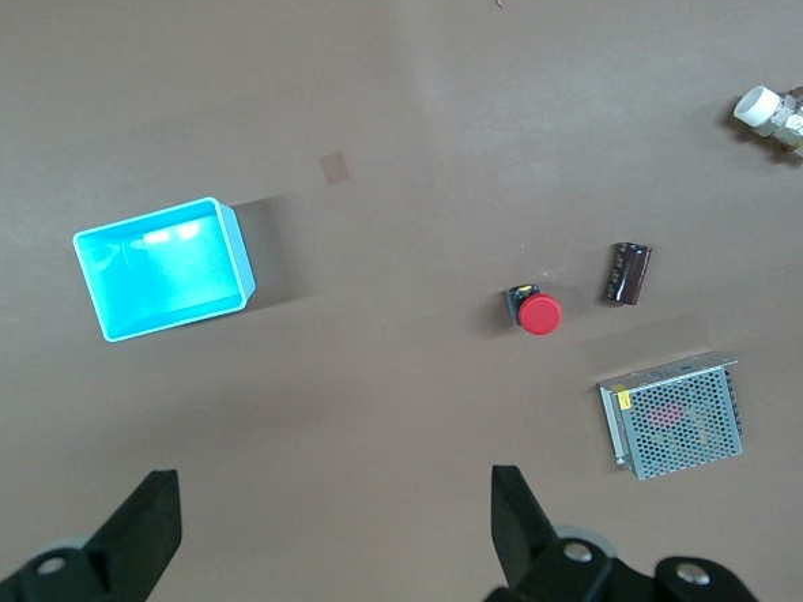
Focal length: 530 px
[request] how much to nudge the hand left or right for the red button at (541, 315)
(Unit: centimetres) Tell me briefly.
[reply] From here, 16.6 cm right.
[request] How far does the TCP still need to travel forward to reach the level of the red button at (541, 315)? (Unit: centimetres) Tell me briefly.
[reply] 32.5 cm ahead.
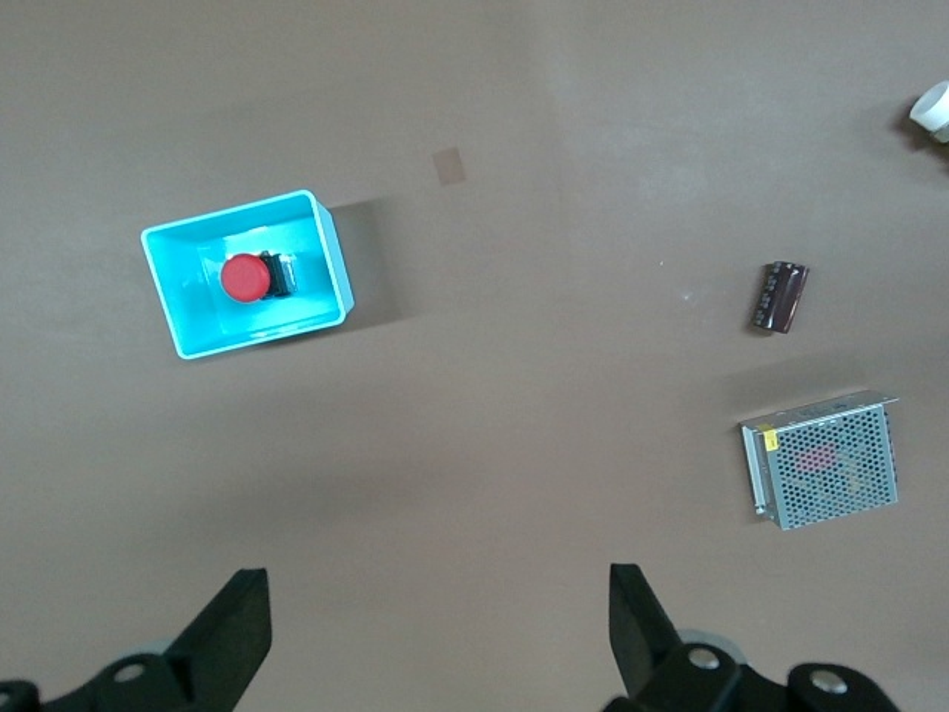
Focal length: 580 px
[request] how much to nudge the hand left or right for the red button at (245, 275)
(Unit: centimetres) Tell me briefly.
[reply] From here, 17.4 cm left.
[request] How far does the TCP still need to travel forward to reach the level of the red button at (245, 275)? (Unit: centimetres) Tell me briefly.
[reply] 29.7 cm ahead.
